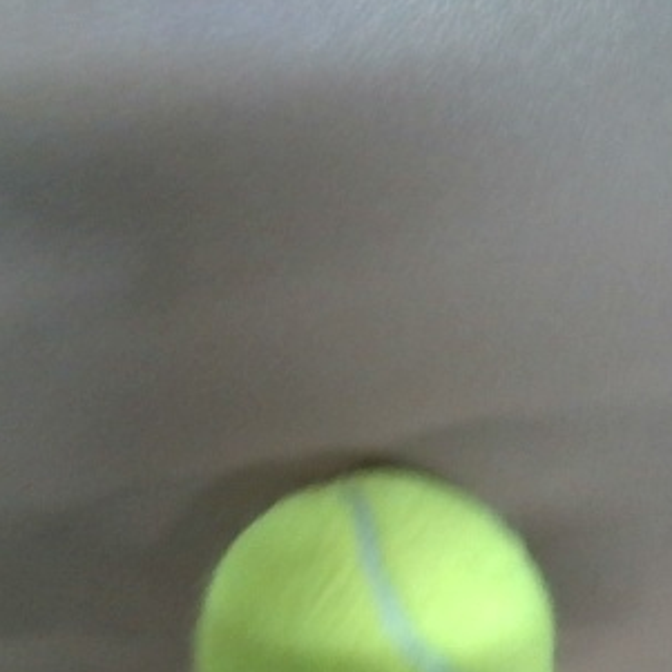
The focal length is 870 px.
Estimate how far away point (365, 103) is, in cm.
15.7
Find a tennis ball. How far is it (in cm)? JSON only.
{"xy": [378, 619], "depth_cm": 13.6}
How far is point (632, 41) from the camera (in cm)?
15.4
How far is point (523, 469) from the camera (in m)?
0.184
